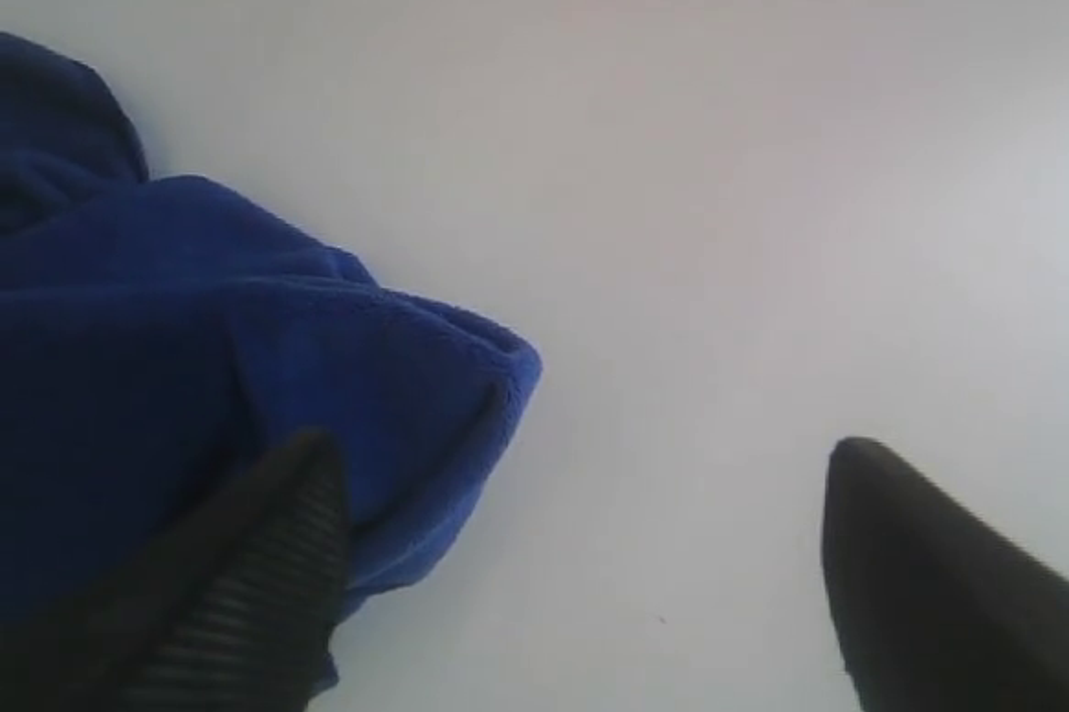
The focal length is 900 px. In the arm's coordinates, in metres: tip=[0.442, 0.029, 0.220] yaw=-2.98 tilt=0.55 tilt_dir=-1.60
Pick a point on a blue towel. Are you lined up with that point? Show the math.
Blue towel: pixel (167, 358)
Spot straight below the gripper: (500, 455)
Gap right in the image ≈ -0.108 m
Gap up in the image ≈ 0.031 m
Image right, in the arm's axes = (cos(yaw), sin(yaw)) = (cos(-2.98), sin(-2.98)) = (-0.987, -0.161)
Image up, in the arm's axes = (-sin(yaw), cos(yaw)) = (0.161, -0.987)
Move = gap right × image right + gap up × image up = -0.108 × (-0.987, -0.161) + 0.031 × (0.161, -0.987) = (0.112, -0.013) m
Target = tip + move = (0.442, 0.029) + (0.112, -0.013) = (0.554, 0.016) m
Length of the move = √(0.112² + (-0.013)²) = 0.113 m
Lined up (within 0.02 m)? 0.113 ≥ 0.02, so no
